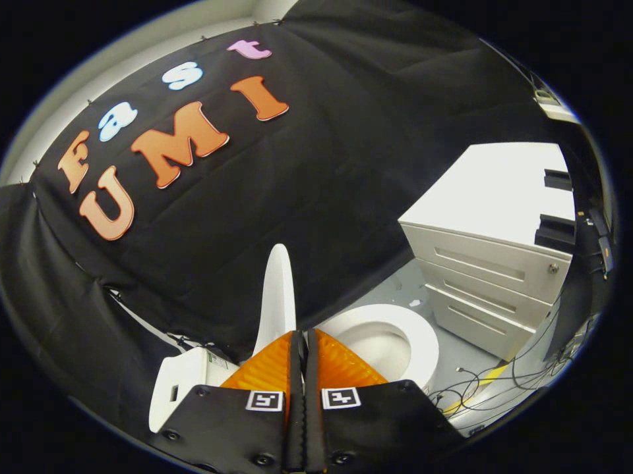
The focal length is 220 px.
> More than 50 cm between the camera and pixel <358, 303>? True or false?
True
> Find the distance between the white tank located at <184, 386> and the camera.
~31.9 cm
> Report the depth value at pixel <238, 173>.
~89.6 cm
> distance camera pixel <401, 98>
~86.7 cm
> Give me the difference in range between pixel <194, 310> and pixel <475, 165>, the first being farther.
~51.5 cm
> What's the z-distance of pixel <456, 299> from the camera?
~50.7 cm
